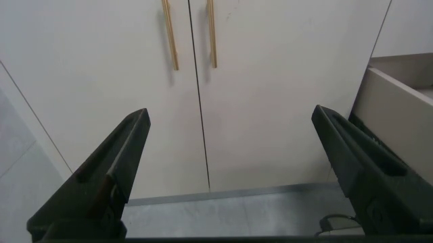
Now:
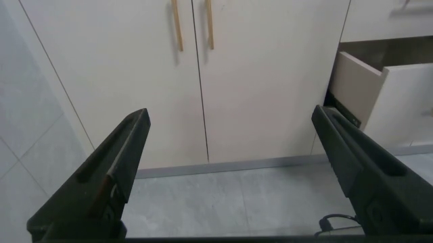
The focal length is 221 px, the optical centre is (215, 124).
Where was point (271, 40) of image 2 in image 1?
[288, 55]
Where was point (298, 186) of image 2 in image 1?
[311, 217]
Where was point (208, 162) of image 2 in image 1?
[208, 190]
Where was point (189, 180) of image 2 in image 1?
[187, 208]
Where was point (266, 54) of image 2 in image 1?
[281, 72]
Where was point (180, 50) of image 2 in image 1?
[176, 69]
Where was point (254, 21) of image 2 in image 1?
[268, 33]
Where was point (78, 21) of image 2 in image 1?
[44, 33]
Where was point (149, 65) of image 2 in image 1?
[137, 85]
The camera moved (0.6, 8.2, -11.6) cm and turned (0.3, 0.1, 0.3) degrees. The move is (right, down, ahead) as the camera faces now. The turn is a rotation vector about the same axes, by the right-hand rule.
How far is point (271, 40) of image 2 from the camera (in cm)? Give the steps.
In image 1: (288, 55)
Lens distortion: small
Corrected for the turn = (288, 55) rotated by (-0.3, -0.1, -0.3) degrees = (287, 56)
Disparity in x = 287 - 271 = 16 px
Pixels from centre = 287 - 215 = 72 px
Depth = (focal length * move right - pixels from centre * move ahead) / disparity = (221 * 0.6 - 72 * (-11.6)) / 16 = (132.6 - (-835.2)) / 16 = 967.8 / 16 = 60.5 cm
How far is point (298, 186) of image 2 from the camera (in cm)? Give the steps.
In image 1: (311, 217)
Lens distortion: small
Corrected for the turn = (311, 217) rotated by (-0.3, -0.1, -0.3) degrees = (311, 218)
Disparity in y = 218 - 186 = 32 px
Pixels from centre = 218 - 124 = 94 px
Depth = (focal length * move down - pixels from centre * move ahead) / disparity = (221 * 8.2 - 94 * (-11.6)) / 32 = (1812.2 - (-1090.4)) / 32 = 2902.6 / 32 = 90.7 cm
